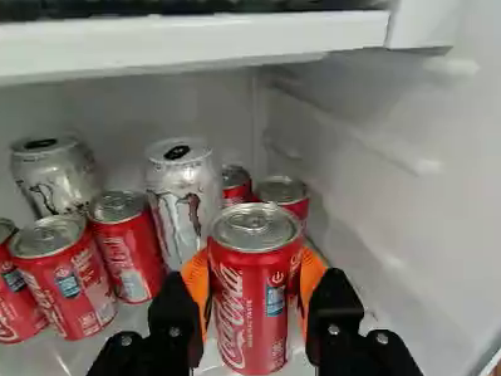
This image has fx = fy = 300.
Which has the larger depth value, the fridge or the red can at column 54, row 252?
Of the fridge and the red can at column 54, row 252, the one farther from the camera is the red can.
What's the physical length of the red can at column 54, row 252?
Judging from the image, the red can at column 54, row 252 is about 109 mm long.
For the log: distance between the red can at column 54, row 252 and the fridge at column 458, row 159?
The distance of the red can at column 54, row 252 from the fridge at column 458, row 159 is about 285 mm.
